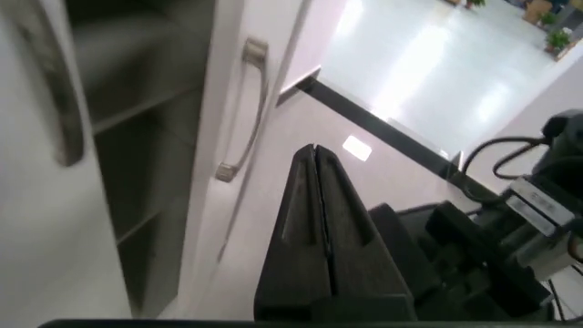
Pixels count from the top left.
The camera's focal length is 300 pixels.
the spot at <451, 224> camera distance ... 26.3 centimeters
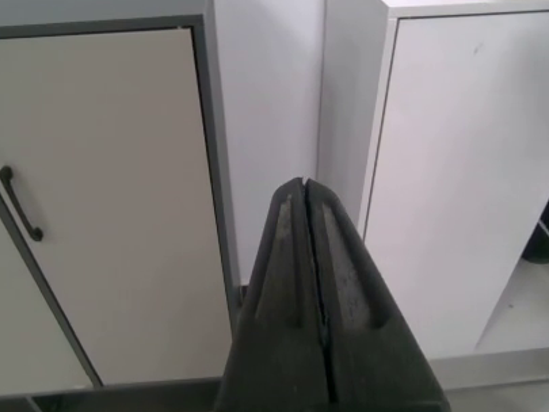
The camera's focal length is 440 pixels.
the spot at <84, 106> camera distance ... 37.0 centimeters
